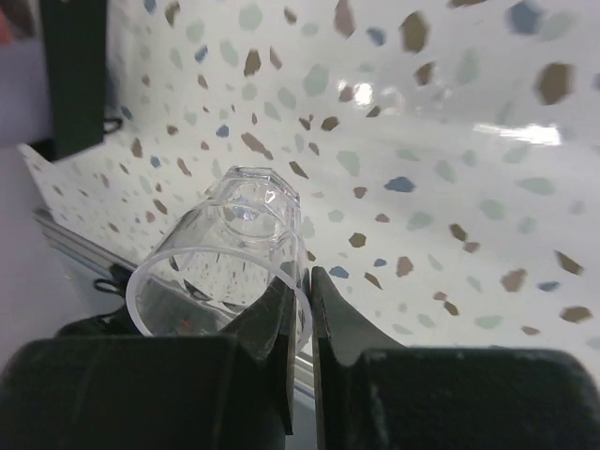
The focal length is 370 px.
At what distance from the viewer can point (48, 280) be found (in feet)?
2.20

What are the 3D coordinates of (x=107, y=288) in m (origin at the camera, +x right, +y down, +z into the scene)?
(-0.316, 0.091, 0.578)

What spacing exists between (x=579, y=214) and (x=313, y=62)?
0.568 ft

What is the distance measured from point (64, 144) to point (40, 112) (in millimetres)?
30

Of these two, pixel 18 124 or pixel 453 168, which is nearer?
pixel 453 168

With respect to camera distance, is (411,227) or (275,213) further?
(411,227)

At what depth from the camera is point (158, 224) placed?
427 mm

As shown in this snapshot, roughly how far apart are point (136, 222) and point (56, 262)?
34.4 centimetres

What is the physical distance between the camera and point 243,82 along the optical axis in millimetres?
261

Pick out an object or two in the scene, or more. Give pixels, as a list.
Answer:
- glass (225, 253)

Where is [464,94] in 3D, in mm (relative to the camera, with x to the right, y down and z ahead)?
(83, -72, 193)

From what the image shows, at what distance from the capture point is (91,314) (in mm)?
749

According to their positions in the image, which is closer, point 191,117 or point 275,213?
point 275,213

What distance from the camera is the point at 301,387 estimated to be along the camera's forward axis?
446mm

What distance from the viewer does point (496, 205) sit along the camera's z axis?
21.4 cm

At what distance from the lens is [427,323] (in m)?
0.29

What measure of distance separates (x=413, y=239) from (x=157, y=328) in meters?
0.18

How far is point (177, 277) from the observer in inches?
5.37
